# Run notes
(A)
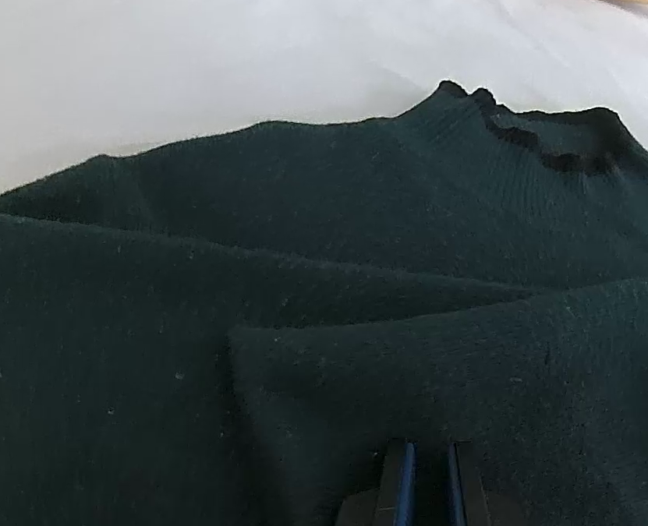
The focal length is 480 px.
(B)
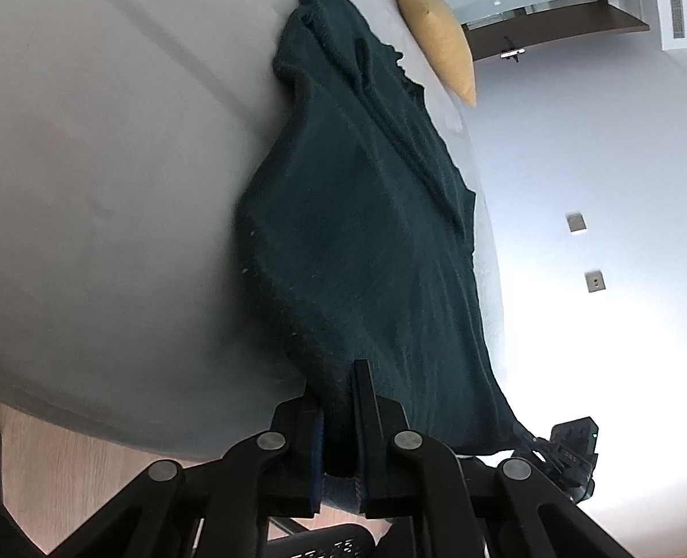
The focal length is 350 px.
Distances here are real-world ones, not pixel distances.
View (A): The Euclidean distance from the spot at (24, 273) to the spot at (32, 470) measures 6 centimetres.
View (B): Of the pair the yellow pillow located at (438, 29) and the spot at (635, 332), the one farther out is the spot at (635, 332).
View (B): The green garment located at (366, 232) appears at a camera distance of 26 centimetres.
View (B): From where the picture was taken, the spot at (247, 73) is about 19 centimetres away.
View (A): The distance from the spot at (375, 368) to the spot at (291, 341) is 2 centimetres.
